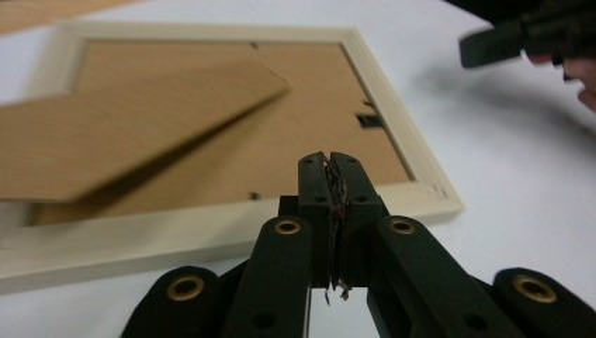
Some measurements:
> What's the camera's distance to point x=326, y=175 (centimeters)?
Approx. 9.9 centimeters
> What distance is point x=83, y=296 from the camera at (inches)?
Approx. 5.5 inches
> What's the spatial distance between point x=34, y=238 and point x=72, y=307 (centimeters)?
Approx. 3.6 centimeters
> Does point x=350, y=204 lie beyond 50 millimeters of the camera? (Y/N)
Y
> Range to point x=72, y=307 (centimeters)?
Approx. 13.7 centimeters
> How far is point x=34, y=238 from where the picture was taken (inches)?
Approx. 5.5 inches
